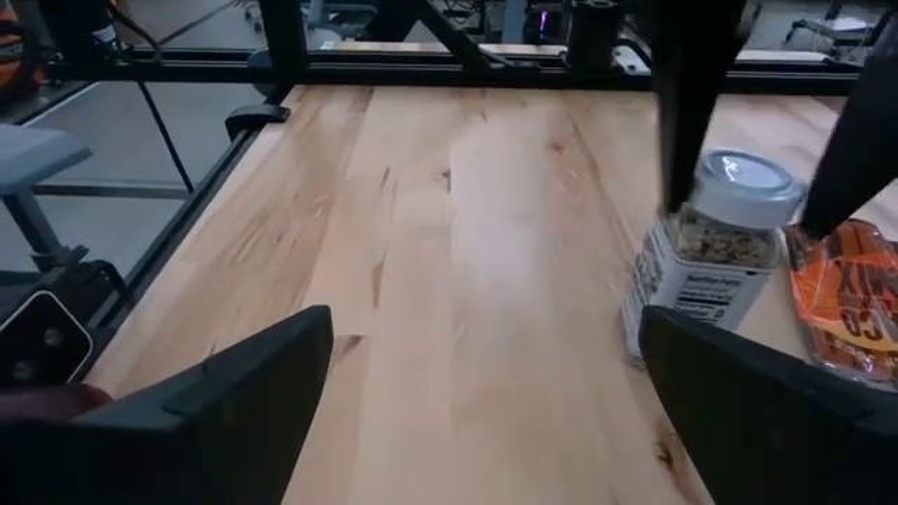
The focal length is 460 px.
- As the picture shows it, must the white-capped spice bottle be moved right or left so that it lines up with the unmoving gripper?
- left
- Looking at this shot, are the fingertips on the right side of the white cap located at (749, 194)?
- no
